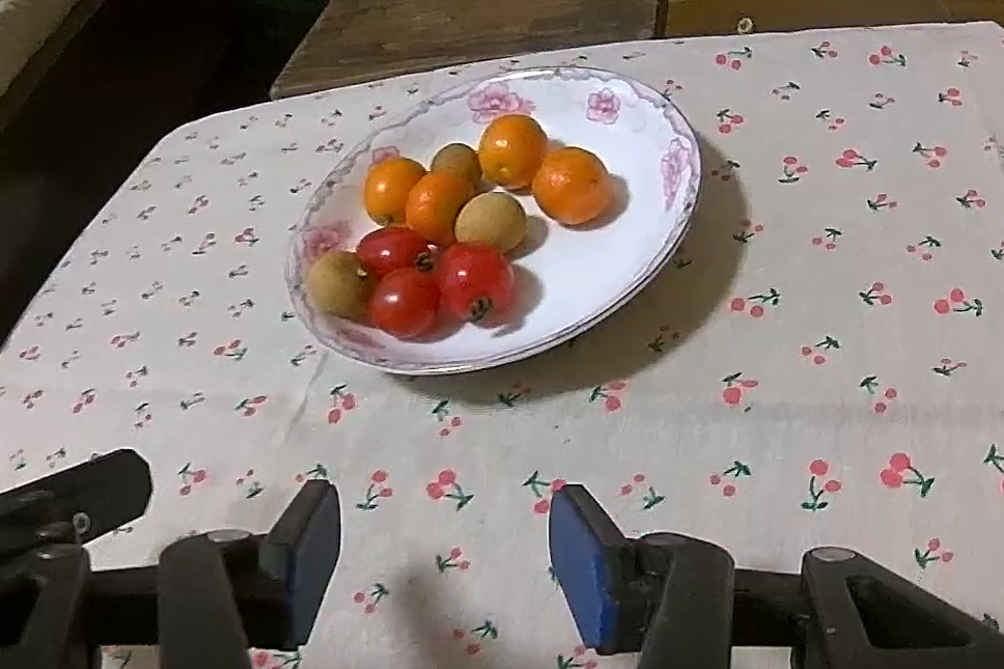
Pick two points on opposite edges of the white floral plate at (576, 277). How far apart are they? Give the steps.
Actual size: about 18.3 cm
Edge pixels: (310, 331), (677, 111)
Size in pixels = sqrt((677 - 310)^2 + (331 - 111)^2) = 428 px
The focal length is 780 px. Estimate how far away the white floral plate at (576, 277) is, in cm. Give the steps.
Distance from the camera = focal length * actual size / size in pixels = 780 * 18.3 / 428 = 33.4 cm
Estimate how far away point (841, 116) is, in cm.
32.1
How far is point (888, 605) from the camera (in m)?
0.072
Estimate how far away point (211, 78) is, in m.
0.762
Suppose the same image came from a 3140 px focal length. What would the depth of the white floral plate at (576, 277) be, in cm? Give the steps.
Distance from the camera = focal length * actual size / size in pixels = 3140 * 18.3 / 428 = 134.3 cm
